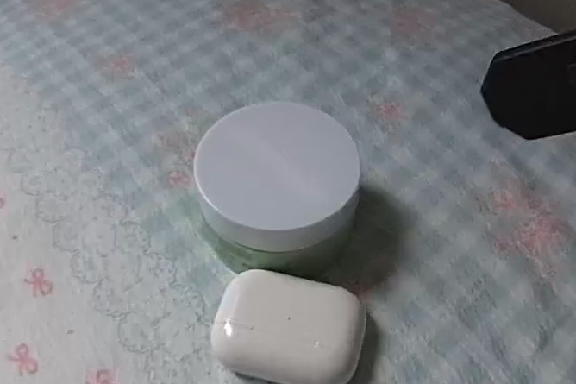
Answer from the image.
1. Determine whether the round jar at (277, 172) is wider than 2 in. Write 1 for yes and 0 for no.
1
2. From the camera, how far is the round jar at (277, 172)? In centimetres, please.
The depth is 20.7 cm.
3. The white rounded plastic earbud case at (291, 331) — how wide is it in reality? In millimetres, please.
56 mm wide.
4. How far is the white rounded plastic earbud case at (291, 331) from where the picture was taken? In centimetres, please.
Estimated at 19.7 cm.
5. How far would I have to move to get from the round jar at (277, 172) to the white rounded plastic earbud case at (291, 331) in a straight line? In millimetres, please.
The distance is about 62 mm.
